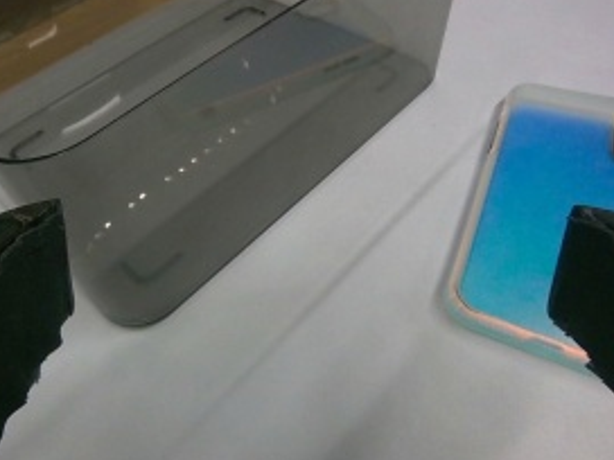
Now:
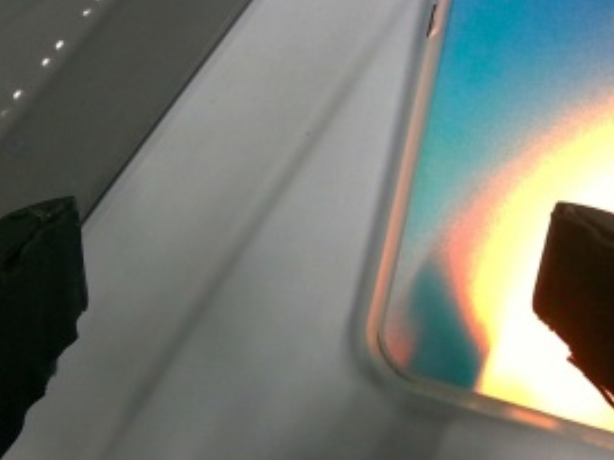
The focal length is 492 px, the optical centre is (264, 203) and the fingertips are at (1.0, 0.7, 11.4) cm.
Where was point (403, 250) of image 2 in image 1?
[472, 252]
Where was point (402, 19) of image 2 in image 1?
[473, 145]
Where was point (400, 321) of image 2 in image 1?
[470, 285]
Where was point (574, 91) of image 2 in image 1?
[576, 192]
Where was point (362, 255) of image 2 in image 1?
[445, 258]
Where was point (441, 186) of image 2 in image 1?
[495, 226]
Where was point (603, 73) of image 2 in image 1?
[595, 185]
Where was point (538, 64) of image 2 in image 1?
[555, 176]
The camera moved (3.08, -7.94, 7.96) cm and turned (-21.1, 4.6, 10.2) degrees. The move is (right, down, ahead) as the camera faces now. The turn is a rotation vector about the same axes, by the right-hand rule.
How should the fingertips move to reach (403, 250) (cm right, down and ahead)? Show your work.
In image 1: (472, 252)
Lens distortion: small
With the camera's turn undone = (472, 252) rotated by (21.1, -4.6, -10.2) degrees = (424, 34)
Disparity in y = 34 - 250 = -216 px
Pixels from centre = 34 - 203 = -169 px
Depth = (focal length · move down - pixels from centre · move ahead) / disparity = (492 · (-7.94) - (-169) · 7.96) / (-216) = (-3906.48 - (-1345.24)) / (-216) = -2561.24 / (-216) = 11.9 cm
Right of the camera = (x - centre x) · depth / focal length = (403 - 264) · 11.9 / 492 = 3.4 cm
Down from the camera = (y - centre y) · depth / focal length = (250 - 203) · 11.9 / 492 = 1.1 cm
From the fingertips = (right, down, depth) - fingertips = (3.4, 1.1, 11.9) - (1.0, 0.7, 11.4) = (2.4, 0.4, 0.5) cm
Between the fingers? maybe
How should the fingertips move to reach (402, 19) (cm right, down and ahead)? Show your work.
In image 1: (473, 145)
Lens distortion: small
With the camera's turn undone = (473, 145) rotated by (21.1, -4.6, -10.2) degrees = (420, -89)
Disparity in y = -89 - 19 = -108 px
Pixels from centre = -89 - 203 = -292 px
Depth = (focal length · move down - pixels from centre · move ahead) / disparity = (492 · (-7.94) - (-292) · 7.96) / (-108) = (-3906.48 - (-2324.32)) / (-108) = -1582.16 / (-108) = 14.6 cm
Right of the camera = (x - centre x) · depth / focal length = (402 - 264) · 14.6 / 492 = 4.1 cm
Down from the camera = (y - centre y) · depth / focal length = (19 - 203) · 14.6 / 492 = -5.5 cm
From the fingertips = (right, down, depth) - fingertips = (4.1, -5.5, 14.6) - (1.0, 0.7, 11.4) = (3.1, -6.2, 3.2) cm
Between the fingers? no
